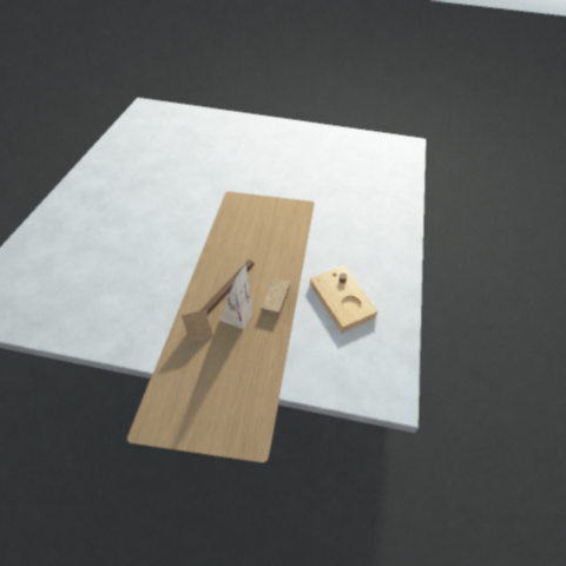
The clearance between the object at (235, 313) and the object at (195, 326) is 0.02 metres.
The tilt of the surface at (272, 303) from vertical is 89°.
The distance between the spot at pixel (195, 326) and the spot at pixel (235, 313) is 0.08 metres.
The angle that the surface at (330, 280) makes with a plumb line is 88°.
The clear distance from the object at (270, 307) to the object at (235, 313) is 0.02 metres.
